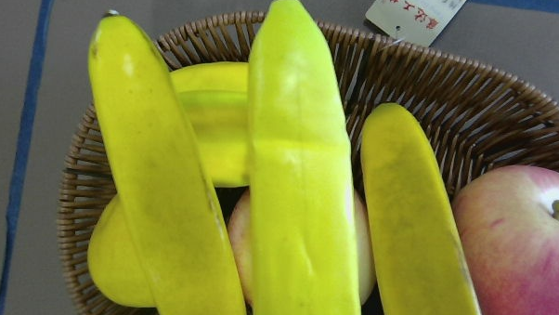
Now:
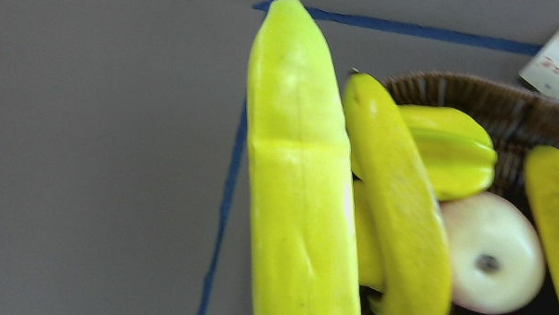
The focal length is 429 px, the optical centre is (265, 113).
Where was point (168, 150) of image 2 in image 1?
out of view
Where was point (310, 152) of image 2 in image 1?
moved
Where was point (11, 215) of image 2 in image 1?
out of view
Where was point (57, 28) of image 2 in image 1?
out of view
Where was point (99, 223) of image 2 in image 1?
out of view
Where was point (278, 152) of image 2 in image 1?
moved
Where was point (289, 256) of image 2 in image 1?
moved
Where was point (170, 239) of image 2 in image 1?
out of view
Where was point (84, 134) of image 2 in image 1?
out of view
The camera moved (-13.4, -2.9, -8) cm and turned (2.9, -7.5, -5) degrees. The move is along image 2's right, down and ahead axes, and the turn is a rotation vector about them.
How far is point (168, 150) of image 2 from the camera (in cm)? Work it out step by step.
Match in image 1: out of view, so can't triangulate
Depth by eye ≈ 42.2 cm
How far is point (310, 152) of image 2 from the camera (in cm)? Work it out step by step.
Match in image 1: it moved, so can't triangulate
Depth by eye ≈ 12.0 cm
